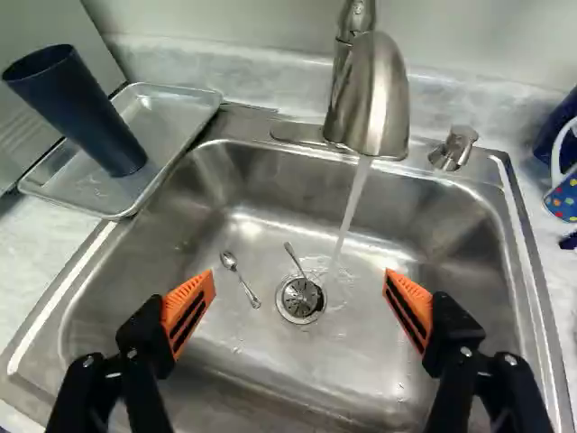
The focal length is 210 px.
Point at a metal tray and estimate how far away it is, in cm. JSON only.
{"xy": [171, 108], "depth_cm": 45.5}
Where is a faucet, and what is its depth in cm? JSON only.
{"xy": [373, 99], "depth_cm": 14.7}
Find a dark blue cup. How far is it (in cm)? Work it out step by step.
Position in the image: (80, 112)
Edge pixels: (60, 133), (100, 88)
Size in the image = sqrt((100 - 60)^2 + (133 - 88)^2) = 60 px
Actual size: about 8.0 cm
Distance from the camera = focal length * actual size / size in the image = 210 * 8.0 / 60 = 28.0 cm
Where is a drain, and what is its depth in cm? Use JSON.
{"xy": [301, 298], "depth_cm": 47.4}
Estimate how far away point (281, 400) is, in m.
0.37
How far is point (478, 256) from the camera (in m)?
0.33
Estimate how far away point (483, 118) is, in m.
0.37
